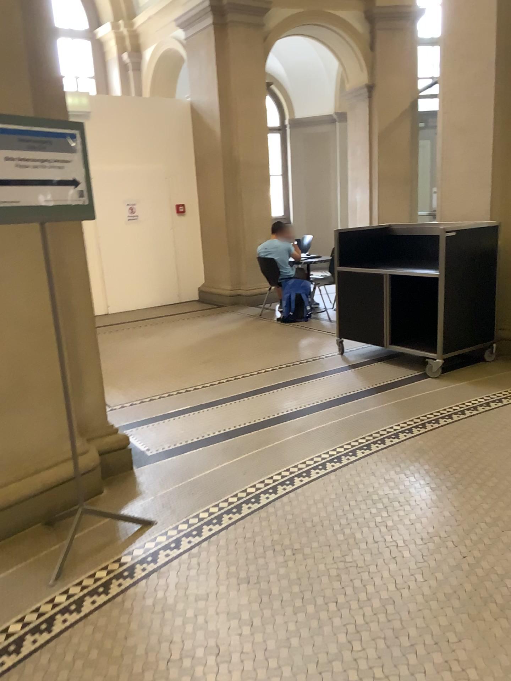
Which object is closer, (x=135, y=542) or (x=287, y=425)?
(x=135, y=542)

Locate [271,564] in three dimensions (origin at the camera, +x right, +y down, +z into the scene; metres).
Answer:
(0.06, 0.92, 2.31)

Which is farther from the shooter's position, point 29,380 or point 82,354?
point 82,354

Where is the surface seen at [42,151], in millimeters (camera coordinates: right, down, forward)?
(-845, -738, 2238)

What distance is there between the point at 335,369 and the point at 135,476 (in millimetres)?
2305

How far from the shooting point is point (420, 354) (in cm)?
486

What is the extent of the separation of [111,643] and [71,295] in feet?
5.66

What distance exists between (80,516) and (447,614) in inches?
67.6

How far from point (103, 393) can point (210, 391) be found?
85 cm

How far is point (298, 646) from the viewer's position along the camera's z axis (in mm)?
1866

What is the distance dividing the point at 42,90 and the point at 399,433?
276cm

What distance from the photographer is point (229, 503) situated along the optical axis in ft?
9.20

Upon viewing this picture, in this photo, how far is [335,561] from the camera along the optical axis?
230 cm

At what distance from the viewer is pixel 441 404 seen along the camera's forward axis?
399 cm

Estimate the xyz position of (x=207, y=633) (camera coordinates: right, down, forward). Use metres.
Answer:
(-0.17, 1.01, 1.95)

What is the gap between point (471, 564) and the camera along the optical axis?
2.24 metres

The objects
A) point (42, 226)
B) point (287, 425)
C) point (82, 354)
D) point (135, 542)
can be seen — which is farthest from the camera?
point (287, 425)

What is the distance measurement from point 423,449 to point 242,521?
1.24 metres

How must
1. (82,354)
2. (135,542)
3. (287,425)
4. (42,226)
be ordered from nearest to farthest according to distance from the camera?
(135,542) < (42,226) < (82,354) < (287,425)

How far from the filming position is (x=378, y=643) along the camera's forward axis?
186 cm

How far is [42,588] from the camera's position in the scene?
2.24 m

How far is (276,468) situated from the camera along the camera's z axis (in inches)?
124

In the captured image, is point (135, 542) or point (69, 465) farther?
point (69, 465)
